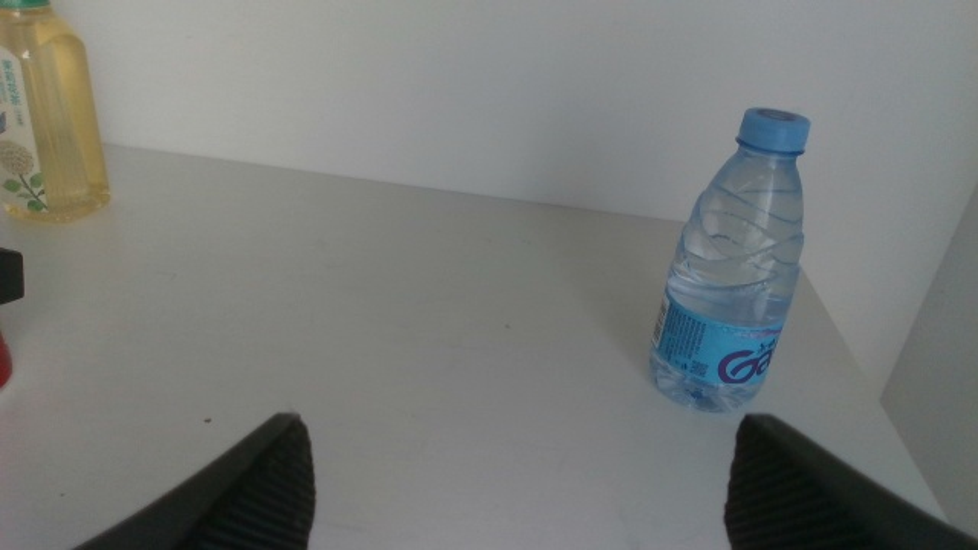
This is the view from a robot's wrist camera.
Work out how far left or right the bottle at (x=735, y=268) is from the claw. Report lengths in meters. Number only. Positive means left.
-0.117

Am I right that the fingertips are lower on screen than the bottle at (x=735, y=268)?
yes

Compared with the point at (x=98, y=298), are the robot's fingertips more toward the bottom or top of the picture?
bottom

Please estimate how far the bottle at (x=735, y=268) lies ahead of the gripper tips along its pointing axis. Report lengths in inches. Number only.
9.0

